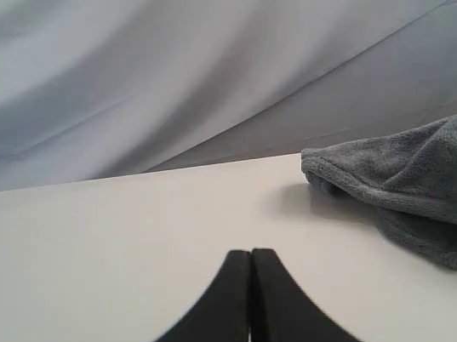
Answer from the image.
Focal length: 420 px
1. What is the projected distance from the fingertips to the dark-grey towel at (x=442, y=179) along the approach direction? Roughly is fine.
31 centimetres
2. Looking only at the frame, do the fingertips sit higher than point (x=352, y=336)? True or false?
true
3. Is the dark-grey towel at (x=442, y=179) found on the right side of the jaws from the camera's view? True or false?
true
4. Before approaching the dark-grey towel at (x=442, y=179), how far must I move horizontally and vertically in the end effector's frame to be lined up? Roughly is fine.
right by 20 centimetres; down by 7 centimetres
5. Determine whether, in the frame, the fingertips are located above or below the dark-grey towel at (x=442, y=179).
below
